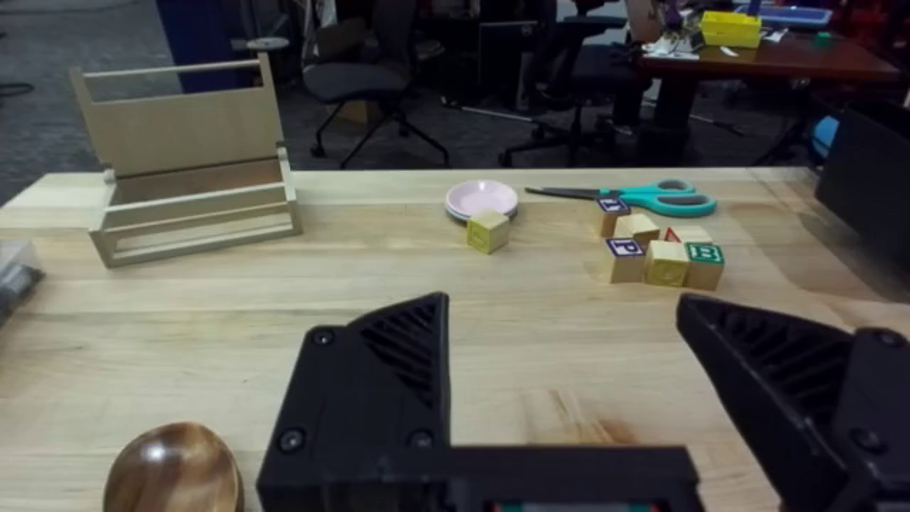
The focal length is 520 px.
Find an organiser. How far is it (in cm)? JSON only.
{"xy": [186, 157], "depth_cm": 57.4}
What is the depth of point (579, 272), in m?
0.490
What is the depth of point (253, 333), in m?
0.424
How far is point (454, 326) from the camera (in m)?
0.430
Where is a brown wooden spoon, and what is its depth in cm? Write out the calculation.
Location: (175, 470)
Edge pixels: (111, 467), (238, 467)
Span in the image = 238 - 111 = 127 px
Physical span ≈ 7.1 cm
Depth = focal length * physical span / span in the image = 520 * 7.1 / 127 = 29.1 cm
